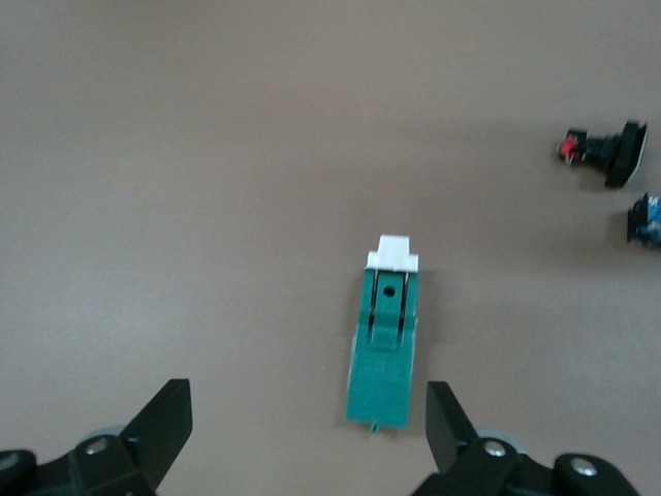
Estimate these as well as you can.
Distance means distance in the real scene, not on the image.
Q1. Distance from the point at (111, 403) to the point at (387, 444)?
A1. 0.22 m

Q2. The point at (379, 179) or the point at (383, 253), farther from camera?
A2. the point at (379, 179)

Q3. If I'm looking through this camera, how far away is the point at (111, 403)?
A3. 0.32 m

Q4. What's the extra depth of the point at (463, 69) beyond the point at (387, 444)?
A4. 0.14 m

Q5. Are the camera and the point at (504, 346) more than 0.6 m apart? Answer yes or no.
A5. no

